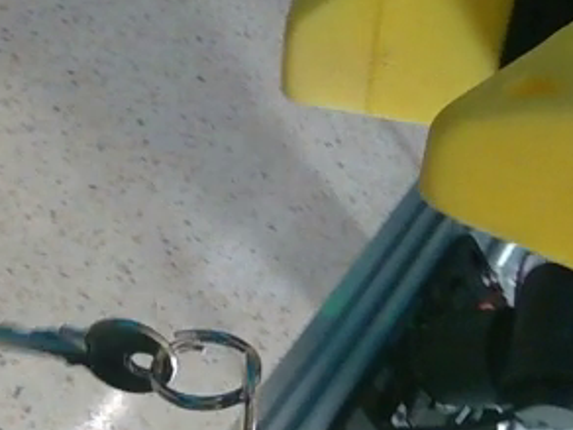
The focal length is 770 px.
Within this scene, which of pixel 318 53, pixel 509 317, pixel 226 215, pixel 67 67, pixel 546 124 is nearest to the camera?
pixel 546 124

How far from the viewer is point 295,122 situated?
473 millimetres

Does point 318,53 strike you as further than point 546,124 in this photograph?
Yes

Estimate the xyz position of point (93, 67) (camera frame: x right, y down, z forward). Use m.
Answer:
(-0.096, -0.073, 0.377)

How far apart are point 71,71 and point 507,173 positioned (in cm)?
30.3

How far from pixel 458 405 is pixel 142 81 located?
10.96 inches

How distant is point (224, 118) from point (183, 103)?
0.094 feet

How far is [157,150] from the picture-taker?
0.40 metres

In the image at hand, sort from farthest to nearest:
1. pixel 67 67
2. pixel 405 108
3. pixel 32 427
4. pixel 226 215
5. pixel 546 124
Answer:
1. pixel 226 215
2. pixel 67 67
3. pixel 32 427
4. pixel 405 108
5. pixel 546 124

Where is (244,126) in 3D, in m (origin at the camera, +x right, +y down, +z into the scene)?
(-0.025, -0.051, 0.442)

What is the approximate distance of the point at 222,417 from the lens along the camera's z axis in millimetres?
400

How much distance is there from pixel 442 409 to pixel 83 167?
0.29 m

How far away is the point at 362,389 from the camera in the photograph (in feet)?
1.54

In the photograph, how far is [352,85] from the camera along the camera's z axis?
143 mm

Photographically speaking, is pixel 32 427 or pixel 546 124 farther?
pixel 32 427

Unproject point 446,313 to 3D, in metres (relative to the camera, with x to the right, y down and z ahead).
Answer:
(0.106, 0.066, 0.517)

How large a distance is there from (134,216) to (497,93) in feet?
0.97

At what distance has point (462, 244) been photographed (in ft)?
1.85

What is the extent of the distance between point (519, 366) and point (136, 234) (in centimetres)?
21.7

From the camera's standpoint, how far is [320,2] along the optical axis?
0.13 metres

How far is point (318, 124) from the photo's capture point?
1.597ft

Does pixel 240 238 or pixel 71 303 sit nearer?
pixel 71 303

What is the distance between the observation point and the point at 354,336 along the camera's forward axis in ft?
1.57
